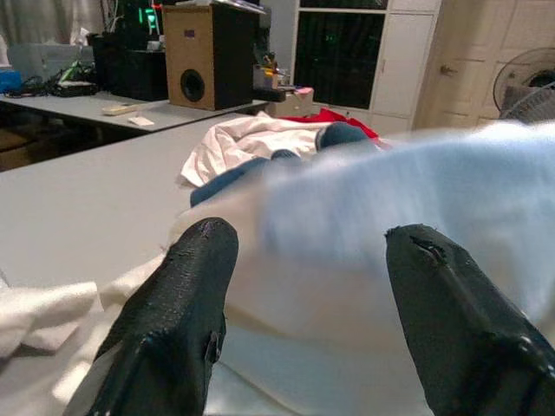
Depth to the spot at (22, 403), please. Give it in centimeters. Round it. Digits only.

27

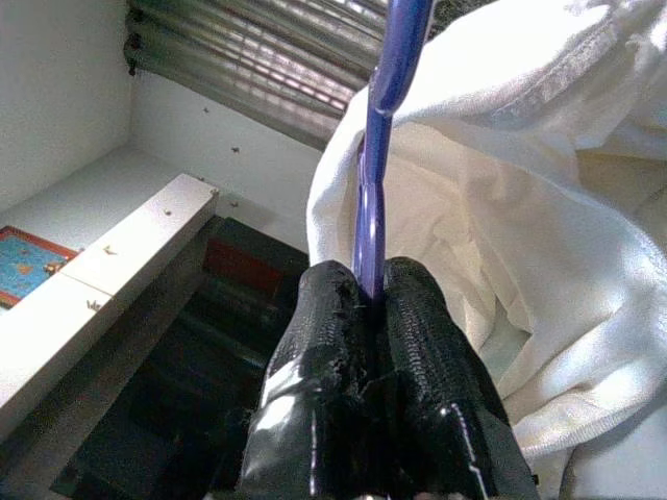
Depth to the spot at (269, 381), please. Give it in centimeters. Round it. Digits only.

6

